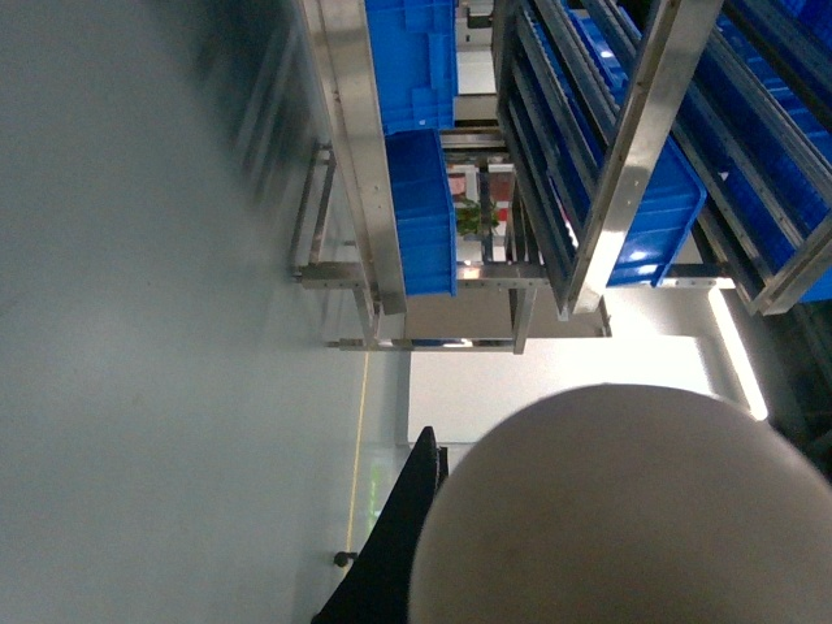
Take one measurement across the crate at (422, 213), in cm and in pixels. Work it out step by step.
True size ≈ 14.1 cm
Opposite edges: (395, 218), (454, 209)
Size in the image = √((454 − 395)² + (218 − 209)²) = 60 px
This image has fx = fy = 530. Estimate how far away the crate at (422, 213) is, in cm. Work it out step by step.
Distance from the camera = focal length × true size / size in the image = 530 × 14.1 / 60 = 124.5 cm
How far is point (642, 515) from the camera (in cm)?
8.0
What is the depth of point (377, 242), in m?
1.268
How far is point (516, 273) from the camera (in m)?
1.641
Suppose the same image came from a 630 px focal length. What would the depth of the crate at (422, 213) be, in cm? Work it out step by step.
Distance from the camera = focal length × true size / size in the image = 630 × 14.1 / 60 = 148.1 cm
